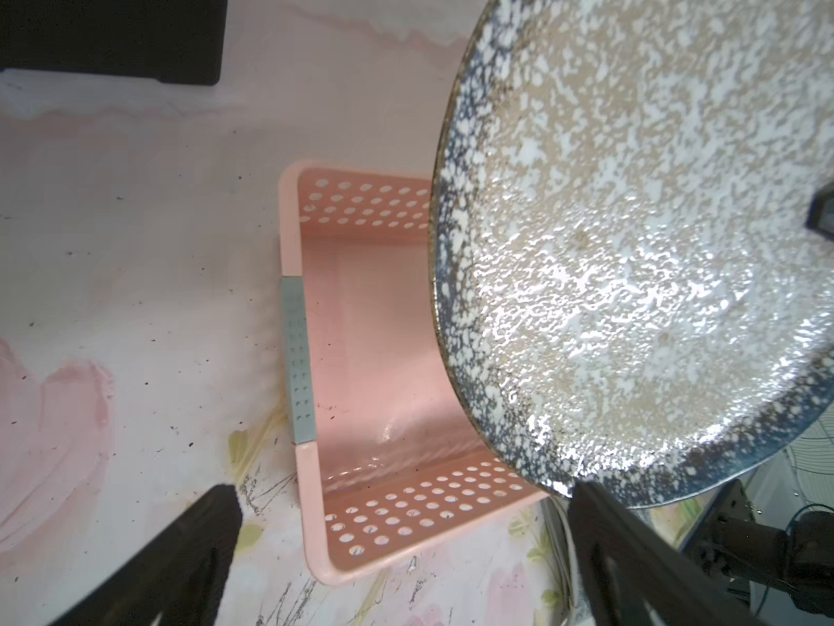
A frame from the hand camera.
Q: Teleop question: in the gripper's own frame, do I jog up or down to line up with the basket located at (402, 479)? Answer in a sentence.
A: It's down in the gripper's frame.
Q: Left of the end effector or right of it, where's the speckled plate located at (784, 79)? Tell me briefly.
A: right
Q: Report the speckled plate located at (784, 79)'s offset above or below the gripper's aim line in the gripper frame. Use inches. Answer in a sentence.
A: Shift 4.0 inches up.
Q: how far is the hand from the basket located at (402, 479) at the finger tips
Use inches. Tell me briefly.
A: Around 7.9 inches to the basket located at (402, 479).
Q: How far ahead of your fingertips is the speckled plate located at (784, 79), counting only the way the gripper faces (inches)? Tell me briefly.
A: Looks like 4.6 inches.
